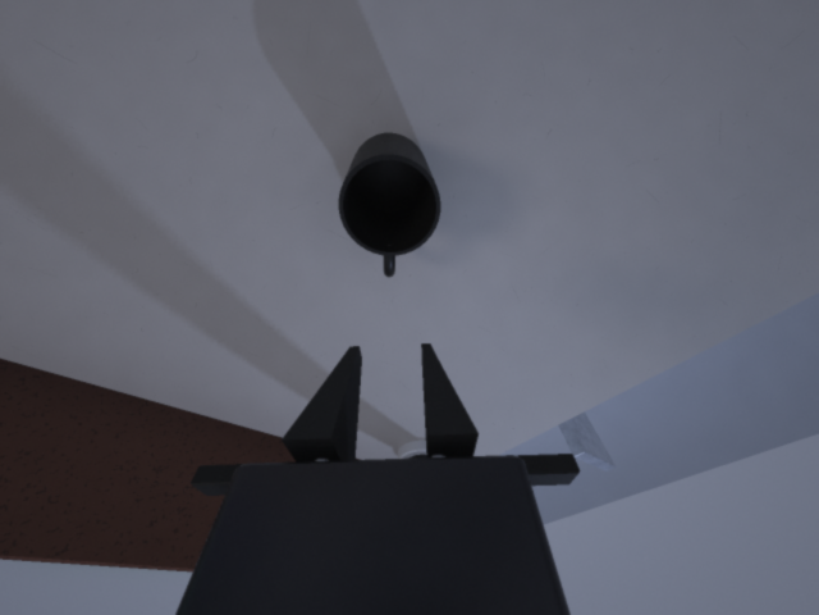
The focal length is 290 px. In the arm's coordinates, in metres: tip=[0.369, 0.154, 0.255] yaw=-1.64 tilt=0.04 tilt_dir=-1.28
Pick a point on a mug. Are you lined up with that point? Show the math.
Mug: pixel (389, 197)
Going straight down, the gripper lands at: (390, 212)
Error right in the picture ≈ 0.001 m
Error up in the picture ≈ 0.014 m
Picture right, in the arm's axes = (cos(yaw), sin(yaw)) = (cos(-1.64), sin(-1.64)) = (-0.069, -0.998)
Picture up, in the arm's axes = (-sin(yaw), cos(yaw)) = (0.998, -0.069)
Move = error right × picture right + error up × picture up = 0.001 × (-0.069, -0.998) + 0.014 × (0.998, -0.069) = (0.014, -0.002) m
Target = tip + move = (0.369, 0.154) + (0.014, -0.002) = (0.383, 0.152) m
Distance to move = √(0.014² + (-0.002)²) = 0.014 m
Lined up (within 0.02 m)? 0.014 < 0.02, so yes
